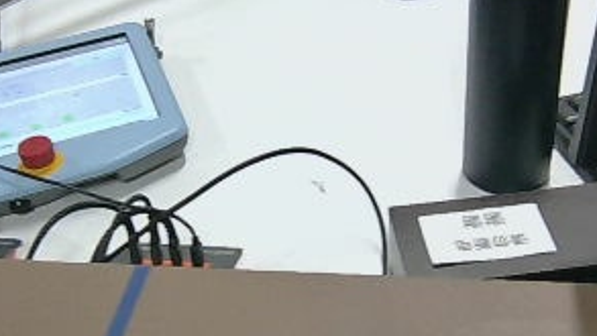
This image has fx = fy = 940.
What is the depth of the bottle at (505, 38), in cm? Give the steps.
Physical size ≈ 6.5 cm
Edges: (469, 36), (563, 42)
Apparent size = √((563 - 469)² + (42 - 36)²) = 94 px
Distance = focal length · physical size / apparent size = 940 · 6.5 / 94 = 65.0 cm
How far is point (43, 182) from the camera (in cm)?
75.2
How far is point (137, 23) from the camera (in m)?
0.926
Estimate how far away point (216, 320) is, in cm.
52.4
